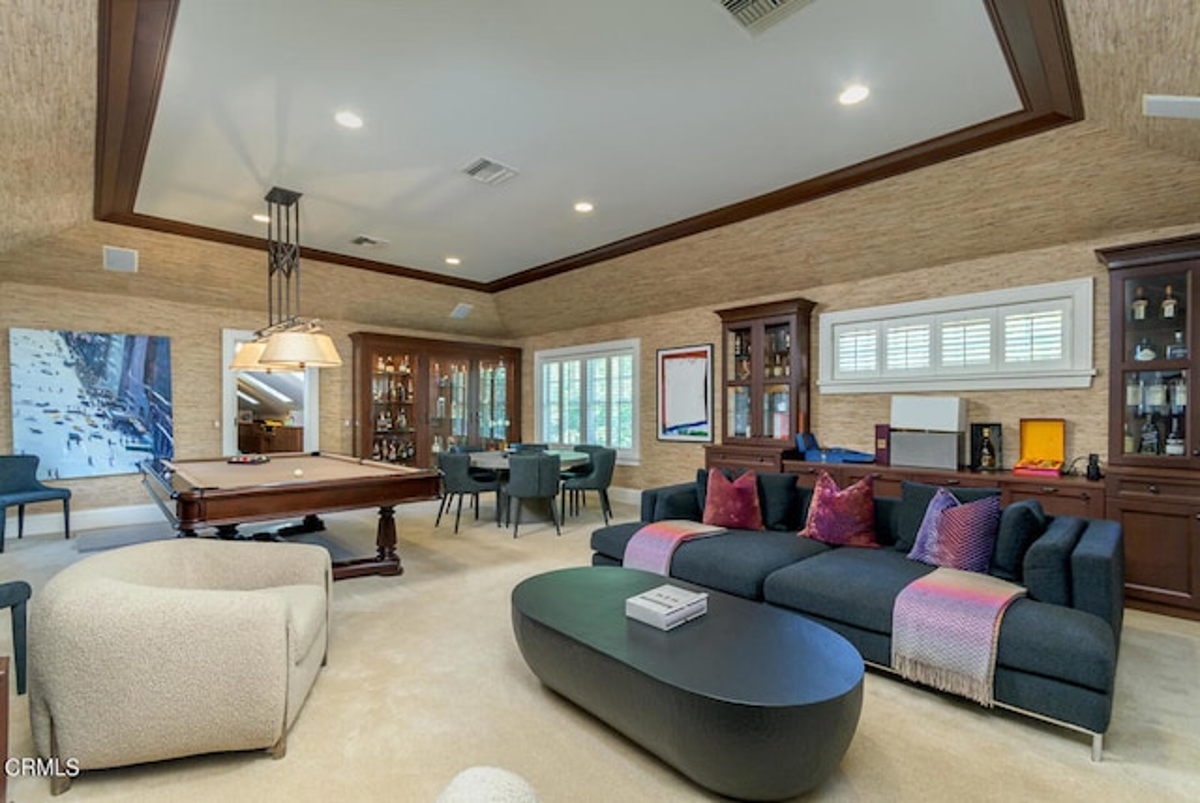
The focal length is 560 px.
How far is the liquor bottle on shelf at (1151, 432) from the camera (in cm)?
376.0
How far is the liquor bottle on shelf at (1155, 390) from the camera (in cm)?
377.0
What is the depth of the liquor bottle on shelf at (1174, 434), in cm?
366.0
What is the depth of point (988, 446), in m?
4.648
